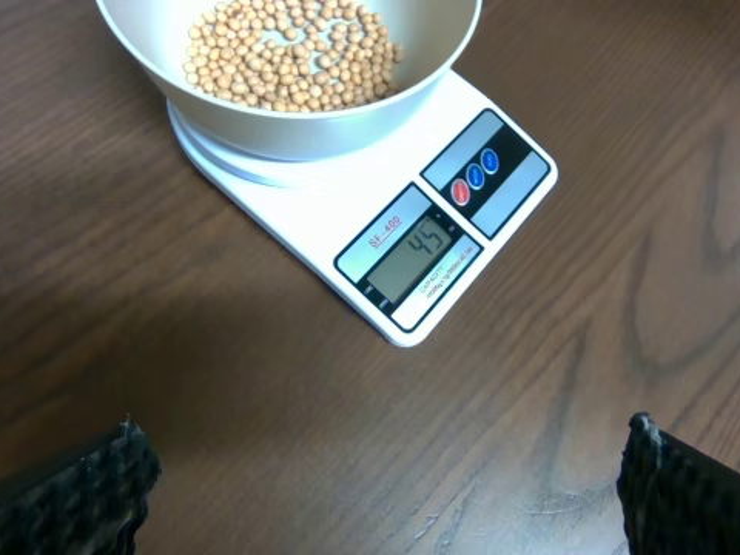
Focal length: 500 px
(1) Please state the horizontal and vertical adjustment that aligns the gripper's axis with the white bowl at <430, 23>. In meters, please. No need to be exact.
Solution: To line the gripper up with the white bowl at <430, 23> in its own frame, it should move 0.02 m right and 0.08 m up.
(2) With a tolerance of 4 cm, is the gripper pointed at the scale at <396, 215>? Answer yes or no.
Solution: Yes
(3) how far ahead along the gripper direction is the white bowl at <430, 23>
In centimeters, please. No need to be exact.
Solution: Something like 22 cm.
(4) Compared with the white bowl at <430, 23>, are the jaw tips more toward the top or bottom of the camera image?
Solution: The jaw tips are nearer the bottom of the camera image than the white bowl at <430, 23>.
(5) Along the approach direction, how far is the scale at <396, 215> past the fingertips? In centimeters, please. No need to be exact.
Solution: Around 19 cm forward.
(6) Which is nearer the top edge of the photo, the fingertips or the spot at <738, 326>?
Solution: The spot at <738, 326> is closer to the top edge than the fingertips.
